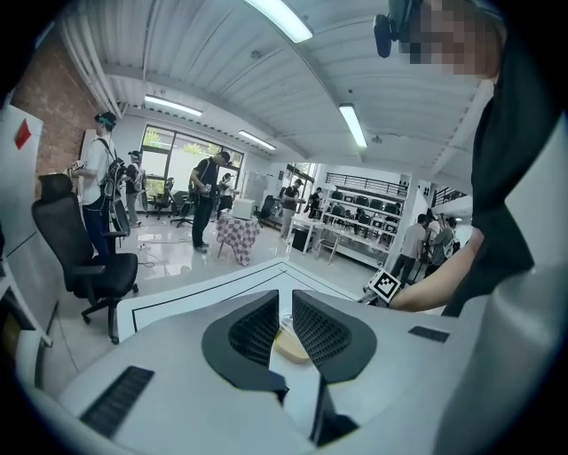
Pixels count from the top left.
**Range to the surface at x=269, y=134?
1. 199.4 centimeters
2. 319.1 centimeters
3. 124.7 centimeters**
2.

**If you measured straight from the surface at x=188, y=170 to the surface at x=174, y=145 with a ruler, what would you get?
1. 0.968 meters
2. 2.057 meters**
1.

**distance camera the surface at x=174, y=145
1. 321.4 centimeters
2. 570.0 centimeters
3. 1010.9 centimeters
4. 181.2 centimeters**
1.

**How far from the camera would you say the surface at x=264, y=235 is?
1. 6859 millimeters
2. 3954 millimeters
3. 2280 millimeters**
2.

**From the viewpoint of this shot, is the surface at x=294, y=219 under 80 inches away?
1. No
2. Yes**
1.

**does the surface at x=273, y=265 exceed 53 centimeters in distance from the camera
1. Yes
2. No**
1.

